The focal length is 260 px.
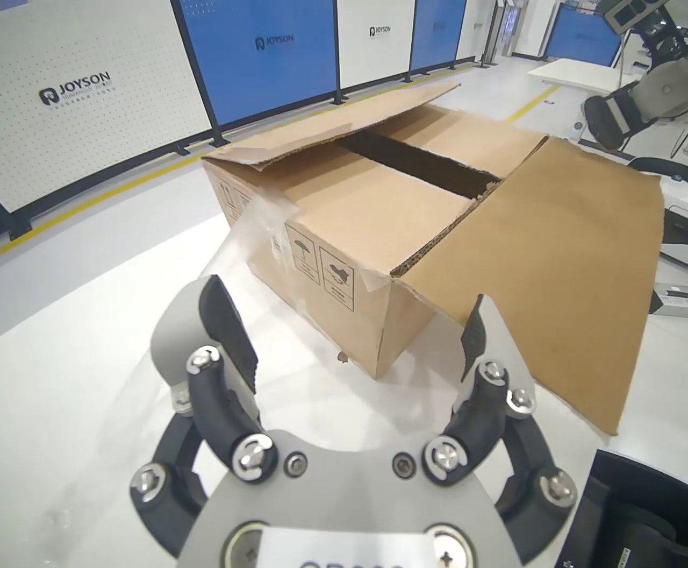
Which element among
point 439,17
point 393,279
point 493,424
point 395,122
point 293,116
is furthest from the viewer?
point 439,17

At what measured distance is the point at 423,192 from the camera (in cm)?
20.5

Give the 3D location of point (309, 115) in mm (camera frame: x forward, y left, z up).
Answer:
(2525, 411, 1683)

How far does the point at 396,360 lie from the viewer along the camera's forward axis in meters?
0.281

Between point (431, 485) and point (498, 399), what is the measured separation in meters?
0.036

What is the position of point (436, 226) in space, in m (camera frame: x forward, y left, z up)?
(0.177, -0.060, 0.039)

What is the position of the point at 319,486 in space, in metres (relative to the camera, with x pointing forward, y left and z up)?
(0.055, 0.007, -0.045)

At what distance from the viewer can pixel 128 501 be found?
0.654ft

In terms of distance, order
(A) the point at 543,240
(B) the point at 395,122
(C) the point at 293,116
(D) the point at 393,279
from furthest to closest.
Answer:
(C) the point at 293,116 → (B) the point at 395,122 → (A) the point at 543,240 → (D) the point at 393,279

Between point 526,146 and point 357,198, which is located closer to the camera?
point 357,198

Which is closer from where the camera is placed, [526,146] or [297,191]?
[297,191]

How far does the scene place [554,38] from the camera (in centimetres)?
474.8

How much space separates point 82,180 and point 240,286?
86.74 inches

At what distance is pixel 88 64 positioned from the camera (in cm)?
133.7

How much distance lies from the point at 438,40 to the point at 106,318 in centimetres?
505.6

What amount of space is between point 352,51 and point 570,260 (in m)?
3.503

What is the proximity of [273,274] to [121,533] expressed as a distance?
0.260m

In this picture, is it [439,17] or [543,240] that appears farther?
[439,17]

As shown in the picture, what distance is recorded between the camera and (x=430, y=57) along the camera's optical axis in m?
3.585

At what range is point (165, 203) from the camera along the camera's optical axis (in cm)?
159.3

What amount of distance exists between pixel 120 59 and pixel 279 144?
7.368 ft

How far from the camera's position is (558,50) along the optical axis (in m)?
4.830

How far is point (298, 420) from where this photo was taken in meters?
0.243
